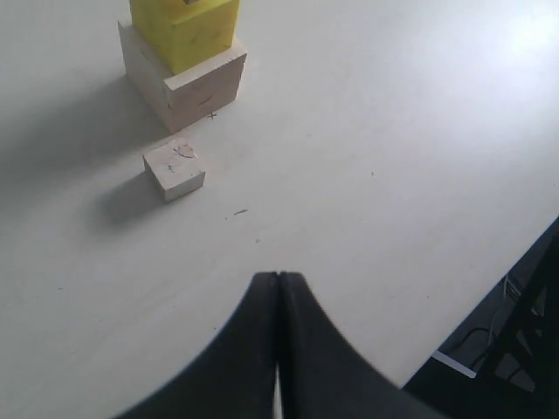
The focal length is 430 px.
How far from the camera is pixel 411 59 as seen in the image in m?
0.53

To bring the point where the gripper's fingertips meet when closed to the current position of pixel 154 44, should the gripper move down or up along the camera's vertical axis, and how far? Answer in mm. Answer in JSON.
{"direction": "up", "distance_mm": 148}

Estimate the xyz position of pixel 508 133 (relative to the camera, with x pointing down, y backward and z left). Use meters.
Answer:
(-0.068, -0.520, -0.276)

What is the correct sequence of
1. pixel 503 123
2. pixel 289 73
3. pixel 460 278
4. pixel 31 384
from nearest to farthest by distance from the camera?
pixel 31 384 → pixel 460 278 → pixel 289 73 → pixel 503 123

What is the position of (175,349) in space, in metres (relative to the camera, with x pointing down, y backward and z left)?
(0.133, -0.360, 0.085)

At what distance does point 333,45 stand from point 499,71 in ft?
0.73

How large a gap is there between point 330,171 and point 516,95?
280mm

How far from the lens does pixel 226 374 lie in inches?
2.74

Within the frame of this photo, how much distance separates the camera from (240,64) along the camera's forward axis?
0.39 meters

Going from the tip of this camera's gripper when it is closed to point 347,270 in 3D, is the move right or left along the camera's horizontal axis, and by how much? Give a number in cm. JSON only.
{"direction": "right", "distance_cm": 6.5}

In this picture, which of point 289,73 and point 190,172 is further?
point 289,73

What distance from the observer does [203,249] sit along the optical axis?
392mm

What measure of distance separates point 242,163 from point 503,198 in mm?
296

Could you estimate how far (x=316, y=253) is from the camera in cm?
41.5

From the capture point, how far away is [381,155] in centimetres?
46.9

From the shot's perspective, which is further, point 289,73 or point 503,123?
point 503,123

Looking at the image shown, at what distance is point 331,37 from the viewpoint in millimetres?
508

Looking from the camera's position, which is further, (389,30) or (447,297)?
(389,30)

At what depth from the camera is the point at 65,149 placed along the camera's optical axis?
0.40 metres

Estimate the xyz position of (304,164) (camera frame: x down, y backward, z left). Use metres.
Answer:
(-0.026, -0.444, -0.027)

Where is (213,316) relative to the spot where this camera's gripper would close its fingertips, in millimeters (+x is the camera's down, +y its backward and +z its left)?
(78, -255, 58)

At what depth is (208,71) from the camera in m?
0.36

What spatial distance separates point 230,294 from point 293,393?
321 mm

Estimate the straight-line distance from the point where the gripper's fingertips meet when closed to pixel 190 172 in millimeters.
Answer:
270

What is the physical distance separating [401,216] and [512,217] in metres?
0.13

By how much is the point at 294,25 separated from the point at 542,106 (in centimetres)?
32.9

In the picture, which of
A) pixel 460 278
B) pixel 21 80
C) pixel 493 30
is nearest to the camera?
pixel 21 80
